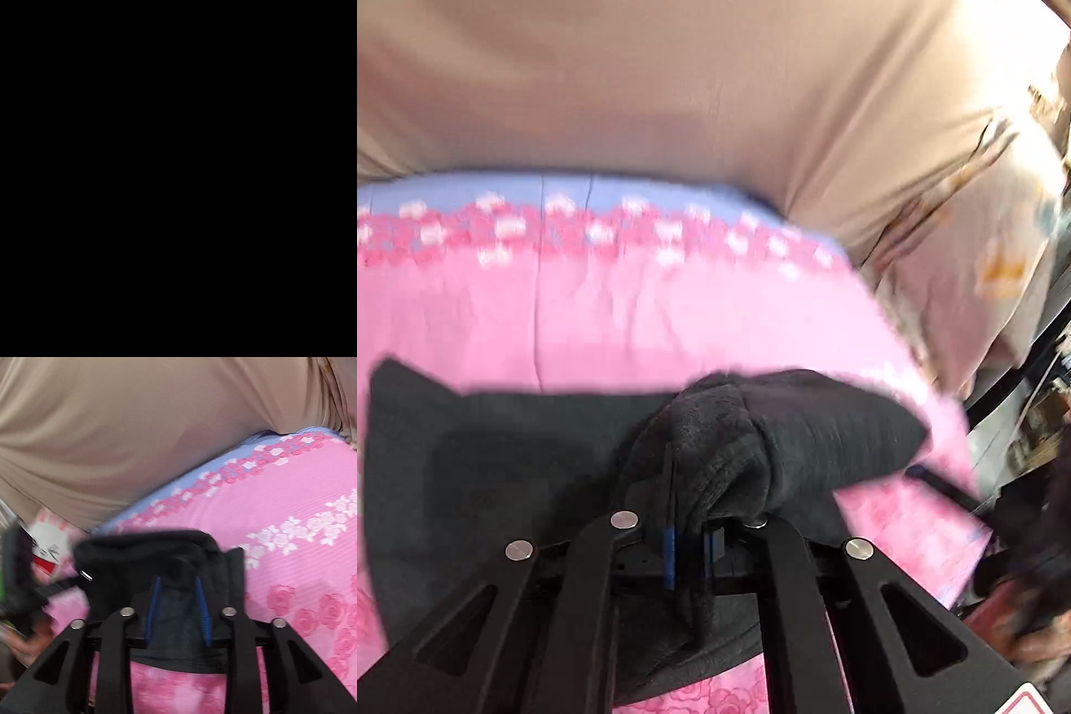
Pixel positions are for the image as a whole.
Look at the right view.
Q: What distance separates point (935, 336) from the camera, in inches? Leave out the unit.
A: 22.9
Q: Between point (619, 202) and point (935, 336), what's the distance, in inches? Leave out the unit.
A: 24.5
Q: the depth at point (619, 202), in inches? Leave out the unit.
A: 16.0
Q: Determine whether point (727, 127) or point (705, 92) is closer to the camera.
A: point (705, 92)
